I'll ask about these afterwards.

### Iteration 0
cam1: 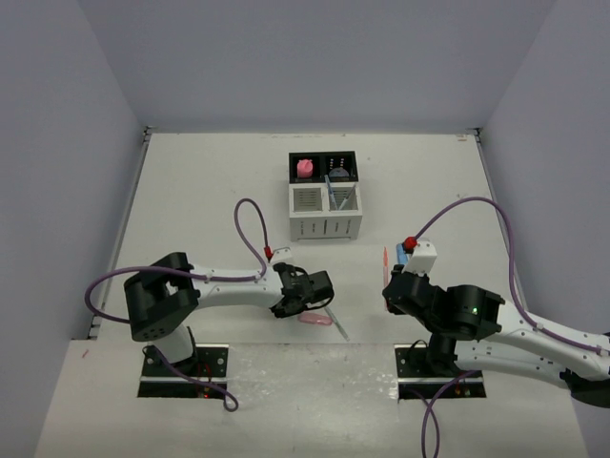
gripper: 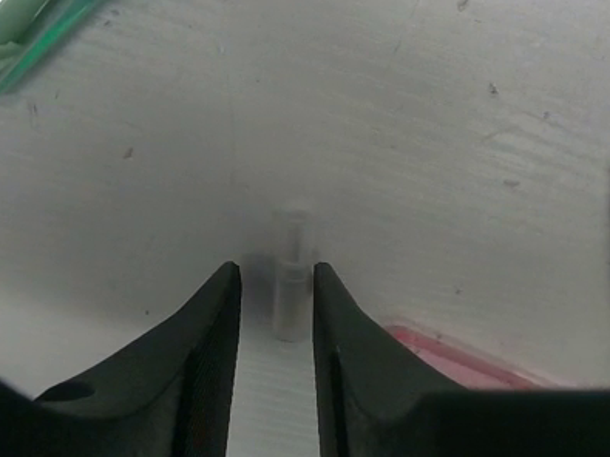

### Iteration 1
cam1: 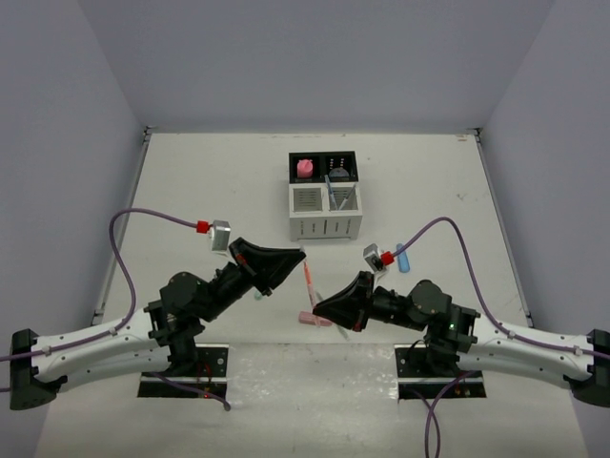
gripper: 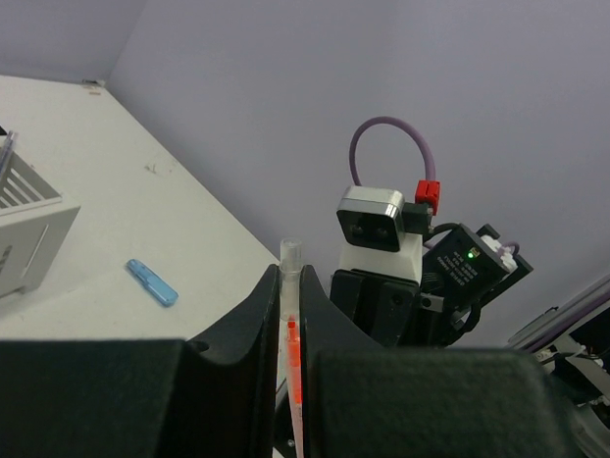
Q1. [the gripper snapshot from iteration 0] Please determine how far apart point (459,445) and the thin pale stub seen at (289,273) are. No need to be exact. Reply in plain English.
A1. roughly 12 centimetres

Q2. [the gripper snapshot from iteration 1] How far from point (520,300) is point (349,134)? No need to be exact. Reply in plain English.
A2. Estimated: 45 centimetres.

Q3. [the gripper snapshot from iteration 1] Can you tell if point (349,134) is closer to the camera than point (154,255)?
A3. no

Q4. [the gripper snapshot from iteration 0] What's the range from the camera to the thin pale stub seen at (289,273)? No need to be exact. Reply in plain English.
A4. Around 15 centimetres.

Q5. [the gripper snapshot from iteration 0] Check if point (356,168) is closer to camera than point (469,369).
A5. yes

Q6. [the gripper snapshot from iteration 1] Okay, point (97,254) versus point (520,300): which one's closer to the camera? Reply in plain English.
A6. Point (97,254) is the nearer one.

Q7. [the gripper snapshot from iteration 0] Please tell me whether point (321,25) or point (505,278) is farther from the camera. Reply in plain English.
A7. Point (505,278) is farther.

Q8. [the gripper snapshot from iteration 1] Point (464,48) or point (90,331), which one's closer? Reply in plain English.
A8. Should be point (90,331).

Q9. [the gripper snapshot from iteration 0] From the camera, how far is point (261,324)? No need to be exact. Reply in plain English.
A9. 16 centimetres.

